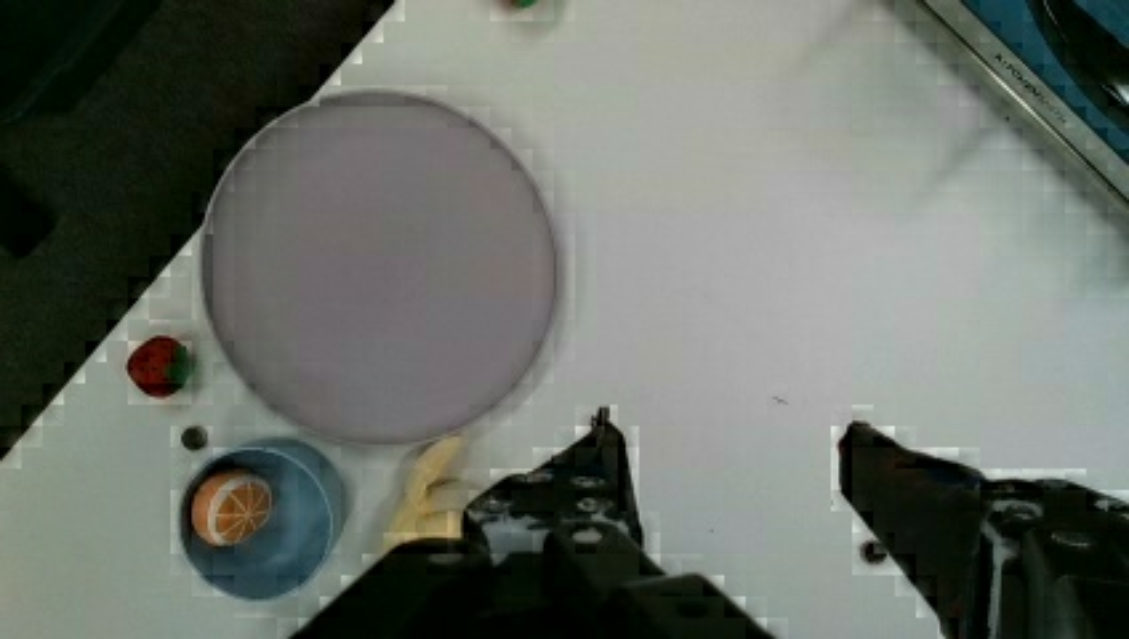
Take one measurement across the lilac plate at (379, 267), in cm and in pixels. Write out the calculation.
Physical span ≈ 22.7 cm
Opposite edges: (203, 267), (557, 267)
Span in the image = 557 − 203 = 354 px
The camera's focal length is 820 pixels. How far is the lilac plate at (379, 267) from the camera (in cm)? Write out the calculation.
Distance from the camera = focal length × physical span ÷ span in the image = 820 × 22.7 ÷ 354 = 52.6 cm
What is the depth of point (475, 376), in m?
0.55
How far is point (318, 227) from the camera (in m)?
0.53
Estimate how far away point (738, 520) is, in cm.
55.1
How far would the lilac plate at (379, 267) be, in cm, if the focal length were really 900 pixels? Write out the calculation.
Distance from the camera = focal length × physical span ÷ span in the image = 900 × 22.7 ÷ 354 = 57.7 cm
